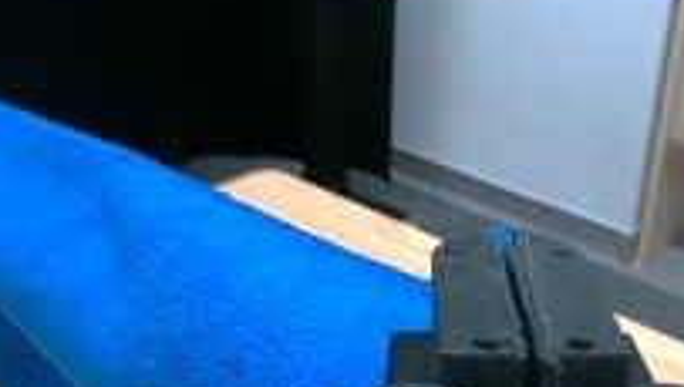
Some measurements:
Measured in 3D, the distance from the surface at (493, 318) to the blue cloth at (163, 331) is 0.09 m.
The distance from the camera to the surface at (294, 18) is 1.71 m.
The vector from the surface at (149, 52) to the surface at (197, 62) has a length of 0.11 m.
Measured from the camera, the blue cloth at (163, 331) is 0.16 m away.
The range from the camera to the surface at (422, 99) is 2.00 m.
